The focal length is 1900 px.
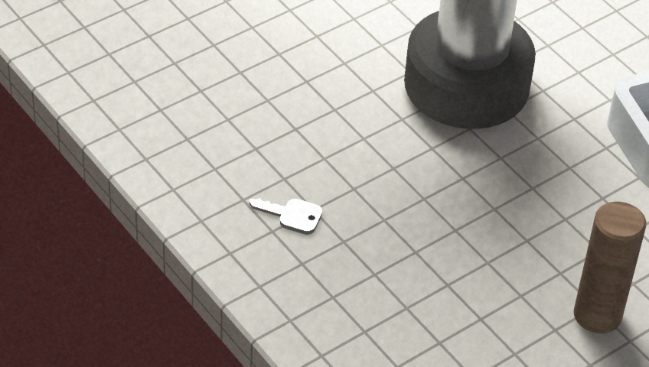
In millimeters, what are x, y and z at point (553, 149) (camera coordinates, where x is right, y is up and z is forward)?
(129, 19, 1067)

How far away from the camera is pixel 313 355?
96.2 cm

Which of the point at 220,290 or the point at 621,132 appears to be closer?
the point at 220,290

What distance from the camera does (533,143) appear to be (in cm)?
106.9

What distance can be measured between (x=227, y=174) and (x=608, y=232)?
0.23 metres

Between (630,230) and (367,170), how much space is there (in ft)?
0.58

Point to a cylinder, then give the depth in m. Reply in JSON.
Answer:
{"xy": [609, 266], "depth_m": 0.939}

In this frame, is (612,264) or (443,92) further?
(443,92)

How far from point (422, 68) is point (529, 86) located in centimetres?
6.4

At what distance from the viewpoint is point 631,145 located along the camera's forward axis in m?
1.05

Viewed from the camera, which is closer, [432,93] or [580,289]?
[580,289]

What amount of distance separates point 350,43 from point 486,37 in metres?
0.11

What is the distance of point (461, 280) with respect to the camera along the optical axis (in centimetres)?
100.0

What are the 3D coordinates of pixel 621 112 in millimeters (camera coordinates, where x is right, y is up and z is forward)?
(165, 39, 1058)

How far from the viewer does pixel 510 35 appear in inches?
41.49

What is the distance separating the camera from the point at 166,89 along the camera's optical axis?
1.08m

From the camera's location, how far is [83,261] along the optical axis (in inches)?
84.59

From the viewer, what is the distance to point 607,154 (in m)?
1.07
